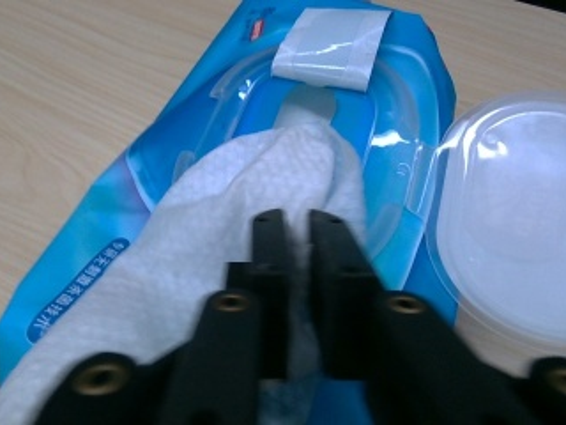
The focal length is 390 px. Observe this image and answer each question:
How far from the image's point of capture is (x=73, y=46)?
0.26 m

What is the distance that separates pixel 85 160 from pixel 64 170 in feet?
0.04

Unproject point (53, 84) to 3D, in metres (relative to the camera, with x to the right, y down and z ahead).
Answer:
(-0.149, -0.084, 0.239)

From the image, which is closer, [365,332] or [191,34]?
[365,332]

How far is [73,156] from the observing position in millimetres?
207

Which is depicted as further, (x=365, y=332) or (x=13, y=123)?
(x=13, y=123)

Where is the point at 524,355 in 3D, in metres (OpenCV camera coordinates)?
(0.101, 0.060, 0.168)

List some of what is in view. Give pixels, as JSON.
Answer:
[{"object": "wipe", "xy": [236, 220]}]

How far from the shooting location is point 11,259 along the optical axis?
0.17 m

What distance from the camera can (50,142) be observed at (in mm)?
211

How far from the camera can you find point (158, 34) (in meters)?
0.28

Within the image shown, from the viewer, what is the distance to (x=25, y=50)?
25.7 cm

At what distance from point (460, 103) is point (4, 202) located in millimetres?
278

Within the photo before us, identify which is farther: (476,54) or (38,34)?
(476,54)

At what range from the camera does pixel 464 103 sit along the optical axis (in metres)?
0.26

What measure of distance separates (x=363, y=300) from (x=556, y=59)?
12.96 inches

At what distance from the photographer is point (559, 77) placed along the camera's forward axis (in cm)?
29.2

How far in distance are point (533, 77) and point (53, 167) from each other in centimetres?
32.6
